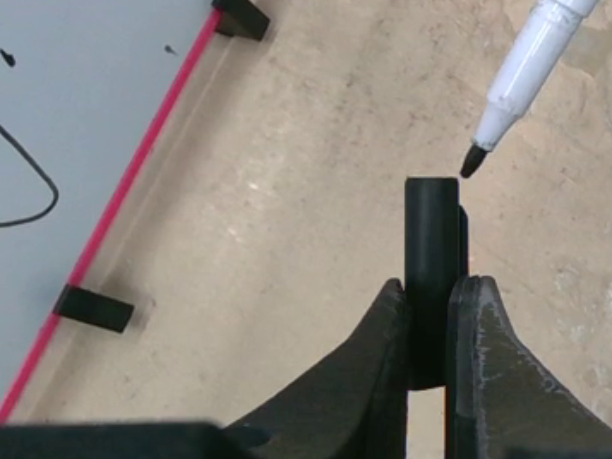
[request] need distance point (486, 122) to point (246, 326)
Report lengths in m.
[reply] 0.227 m
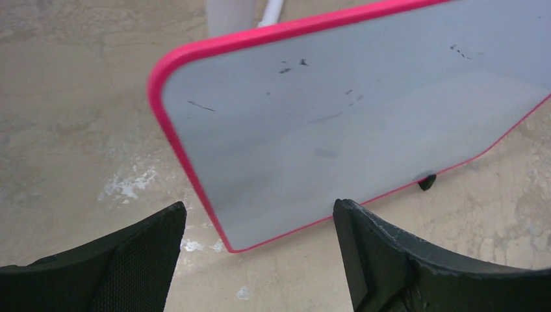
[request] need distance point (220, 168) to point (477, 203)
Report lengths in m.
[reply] 0.446 m
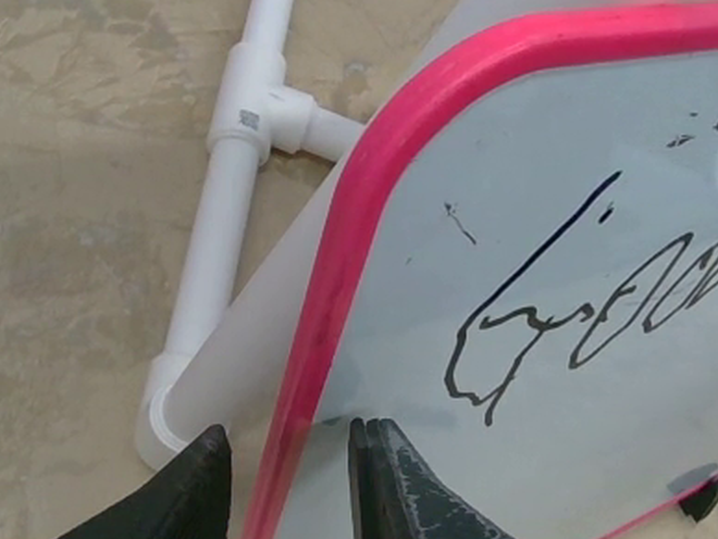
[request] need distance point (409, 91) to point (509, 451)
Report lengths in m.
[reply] 0.134 m
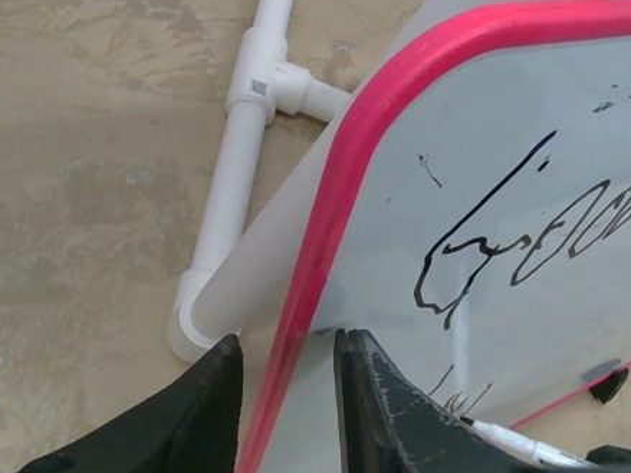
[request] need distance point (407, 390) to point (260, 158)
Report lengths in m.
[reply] 0.336 m
